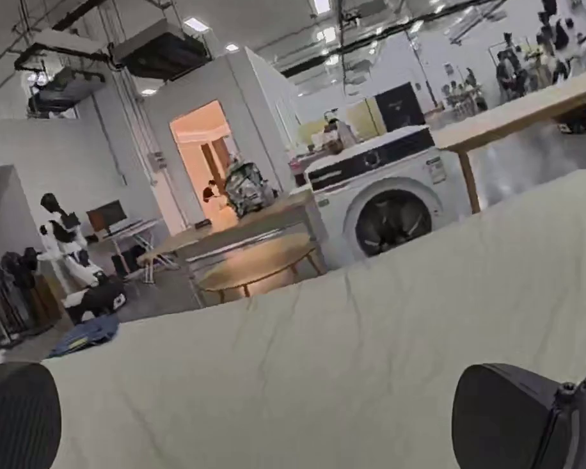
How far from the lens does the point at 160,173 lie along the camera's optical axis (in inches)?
258.83

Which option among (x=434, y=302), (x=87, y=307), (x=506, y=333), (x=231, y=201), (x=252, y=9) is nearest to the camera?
(x=506, y=333)

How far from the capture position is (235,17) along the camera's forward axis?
26.618 feet

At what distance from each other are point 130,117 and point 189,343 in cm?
626.8

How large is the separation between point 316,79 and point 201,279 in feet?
24.121

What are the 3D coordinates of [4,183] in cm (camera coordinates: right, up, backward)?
(-434.5, 66.2, -431.5)

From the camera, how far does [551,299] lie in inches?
21.33

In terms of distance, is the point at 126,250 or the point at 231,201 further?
the point at 126,250

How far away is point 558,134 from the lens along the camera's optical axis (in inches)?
155.34

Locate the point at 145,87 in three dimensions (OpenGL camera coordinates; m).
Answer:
(-2.987, 2.972, -6.578)

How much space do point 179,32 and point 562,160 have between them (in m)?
5.676

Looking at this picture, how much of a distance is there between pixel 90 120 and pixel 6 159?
7.176ft

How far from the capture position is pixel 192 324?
3.681ft

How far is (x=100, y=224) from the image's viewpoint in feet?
17.319

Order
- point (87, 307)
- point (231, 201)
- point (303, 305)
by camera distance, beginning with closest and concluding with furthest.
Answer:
point (303, 305), point (231, 201), point (87, 307)

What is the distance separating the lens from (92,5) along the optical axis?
11.436 ft

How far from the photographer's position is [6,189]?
433.9 cm

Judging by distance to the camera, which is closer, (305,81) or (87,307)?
(87,307)

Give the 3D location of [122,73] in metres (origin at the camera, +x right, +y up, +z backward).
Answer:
(-3.281, 3.074, -6.042)

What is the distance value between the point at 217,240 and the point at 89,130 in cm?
570.6

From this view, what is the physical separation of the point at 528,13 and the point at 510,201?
6626mm

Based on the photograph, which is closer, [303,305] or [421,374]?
[421,374]

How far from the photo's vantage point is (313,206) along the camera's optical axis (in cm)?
170.8
